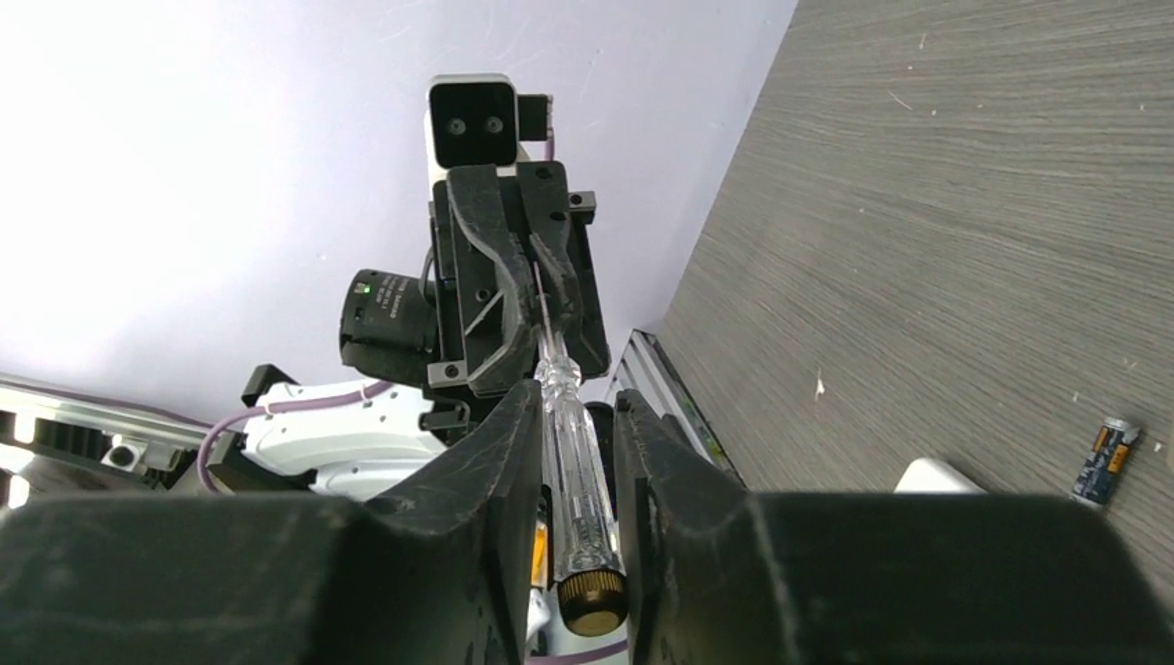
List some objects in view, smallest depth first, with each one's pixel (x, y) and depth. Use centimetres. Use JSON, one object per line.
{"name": "black battery", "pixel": [1098, 478], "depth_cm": 22.2}
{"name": "white plastic object", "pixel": [924, 475], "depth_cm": 28.6}

